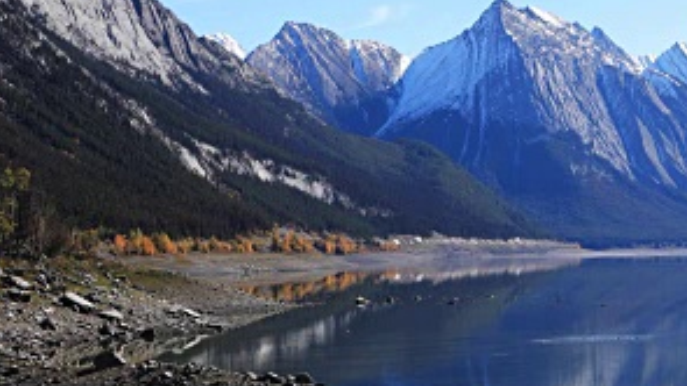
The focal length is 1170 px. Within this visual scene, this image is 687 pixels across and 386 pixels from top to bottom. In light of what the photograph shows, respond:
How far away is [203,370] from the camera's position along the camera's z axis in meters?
67.7

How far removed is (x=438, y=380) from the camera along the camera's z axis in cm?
7325

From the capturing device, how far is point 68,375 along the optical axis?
216 feet

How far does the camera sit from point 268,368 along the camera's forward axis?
75940mm

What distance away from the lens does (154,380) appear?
6382 centimetres
